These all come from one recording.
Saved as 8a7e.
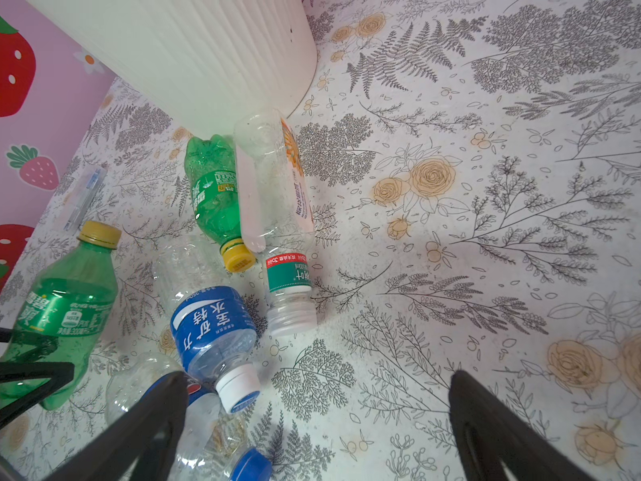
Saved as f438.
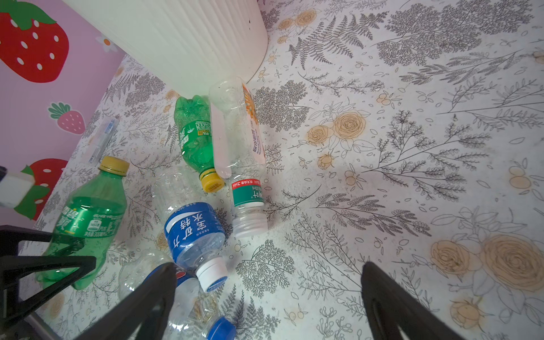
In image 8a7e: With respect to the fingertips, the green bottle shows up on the left side of the frame.
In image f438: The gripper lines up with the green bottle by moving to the left.
